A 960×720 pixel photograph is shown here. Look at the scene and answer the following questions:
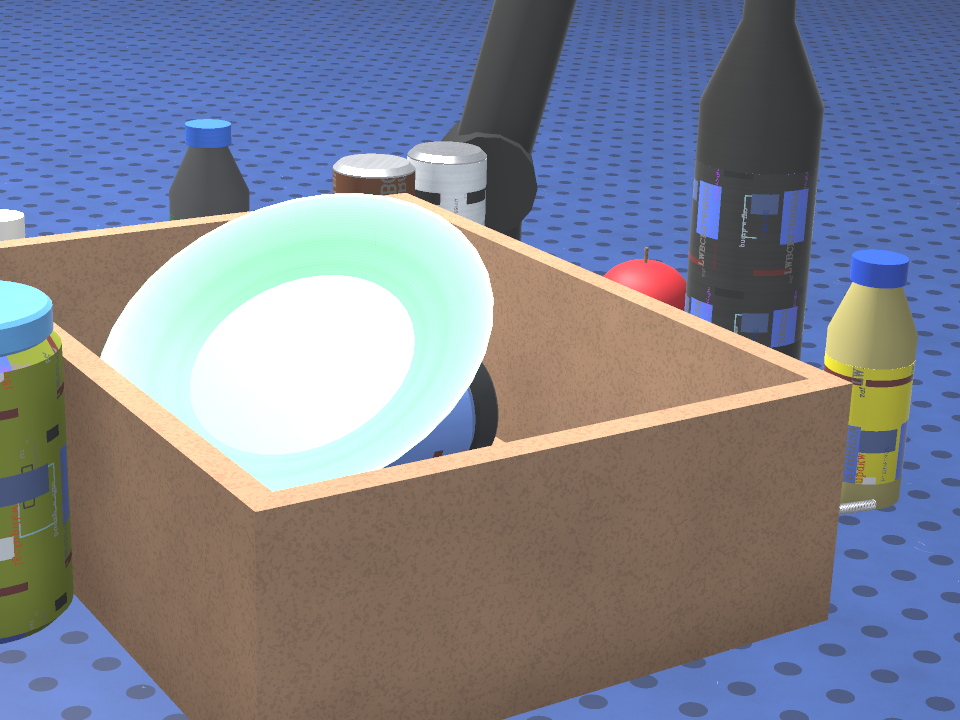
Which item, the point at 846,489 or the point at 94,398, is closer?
the point at 94,398

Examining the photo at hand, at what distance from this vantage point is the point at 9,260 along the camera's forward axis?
987mm

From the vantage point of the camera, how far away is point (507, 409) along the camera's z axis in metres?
1.043

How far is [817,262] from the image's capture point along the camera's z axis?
1.454m

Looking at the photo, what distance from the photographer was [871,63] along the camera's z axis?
2.399m

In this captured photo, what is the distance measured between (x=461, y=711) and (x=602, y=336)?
27.1 cm

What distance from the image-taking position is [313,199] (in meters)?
0.996

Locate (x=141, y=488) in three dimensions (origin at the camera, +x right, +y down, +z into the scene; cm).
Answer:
(-14.3, 5.4, 75.7)

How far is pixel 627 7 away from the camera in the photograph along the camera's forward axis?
2.840 m

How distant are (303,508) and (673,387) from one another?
0.290m

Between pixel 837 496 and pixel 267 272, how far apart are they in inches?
13.40

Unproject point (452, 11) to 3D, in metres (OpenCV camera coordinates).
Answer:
(-0.042, -0.532, 2.737)

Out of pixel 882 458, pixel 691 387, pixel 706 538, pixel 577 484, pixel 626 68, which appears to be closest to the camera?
pixel 577 484

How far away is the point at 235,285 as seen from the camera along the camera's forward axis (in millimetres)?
984

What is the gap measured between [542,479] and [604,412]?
0.768ft

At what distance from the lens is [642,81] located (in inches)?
87.23

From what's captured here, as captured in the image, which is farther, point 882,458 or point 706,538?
point 882,458
